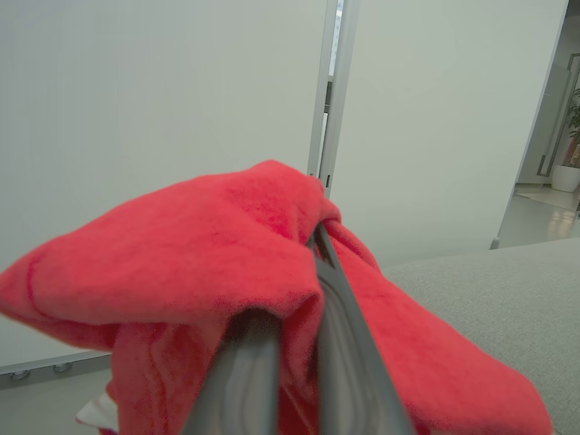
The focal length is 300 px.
Q1. What is the distance between the camera and pixel (339, 51), in m?
A1. 0.71m.

Q2. Order pixel (393, 339) and pixel (368, 104) by distance to the camera: which is closest?
A2. Pixel (393, 339).

Q3. Need depth of pixel (413, 89) from the camera. In m, please.
A3. 0.84m.

Q4. what depth is pixel (385, 227) at
In m, please.
A4. 0.98m.

Q5. Let me know whether pixel (12, 378) is farther from the camera than 2m. True or false?
A5. False.

